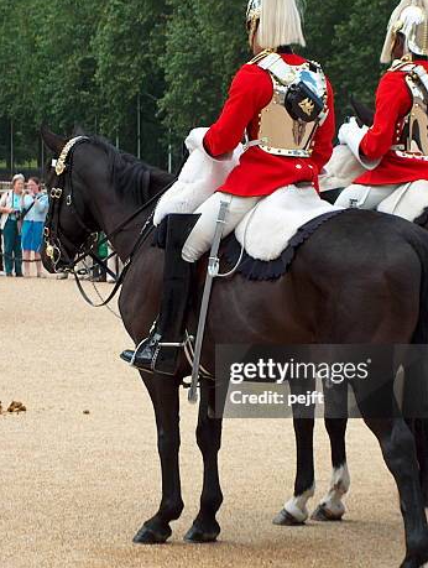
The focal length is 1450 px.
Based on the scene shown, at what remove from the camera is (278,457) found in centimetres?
925

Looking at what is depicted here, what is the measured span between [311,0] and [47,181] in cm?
3206

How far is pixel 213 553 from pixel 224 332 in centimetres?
105

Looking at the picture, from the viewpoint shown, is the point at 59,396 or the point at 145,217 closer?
the point at 145,217

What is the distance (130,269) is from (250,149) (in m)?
1.01

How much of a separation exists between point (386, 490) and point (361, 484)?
21 cm

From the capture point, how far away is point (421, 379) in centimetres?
613

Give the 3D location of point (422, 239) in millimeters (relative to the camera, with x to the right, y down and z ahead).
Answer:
(875, -187, 6068)

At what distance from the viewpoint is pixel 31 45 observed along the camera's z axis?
216 feet

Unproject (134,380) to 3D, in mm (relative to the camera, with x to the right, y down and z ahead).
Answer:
(-714, 863, 13004)

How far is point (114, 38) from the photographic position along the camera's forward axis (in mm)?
50598

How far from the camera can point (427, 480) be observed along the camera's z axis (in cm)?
618

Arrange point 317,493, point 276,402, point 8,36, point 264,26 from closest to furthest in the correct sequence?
1. point 264,26
2. point 317,493
3. point 276,402
4. point 8,36

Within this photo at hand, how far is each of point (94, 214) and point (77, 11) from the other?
50689 mm

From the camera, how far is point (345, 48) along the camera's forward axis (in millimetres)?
38605

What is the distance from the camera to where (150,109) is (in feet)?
177

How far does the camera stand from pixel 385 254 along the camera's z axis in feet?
19.6

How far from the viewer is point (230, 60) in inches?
1645

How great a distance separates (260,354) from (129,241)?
134 centimetres

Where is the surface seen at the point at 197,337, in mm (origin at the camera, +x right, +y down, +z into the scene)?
(-78, 248, 6763)

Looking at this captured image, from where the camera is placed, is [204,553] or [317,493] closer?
[204,553]

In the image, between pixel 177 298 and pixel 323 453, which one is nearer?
pixel 177 298

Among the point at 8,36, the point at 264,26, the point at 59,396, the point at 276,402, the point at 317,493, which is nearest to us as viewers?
the point at 264,26
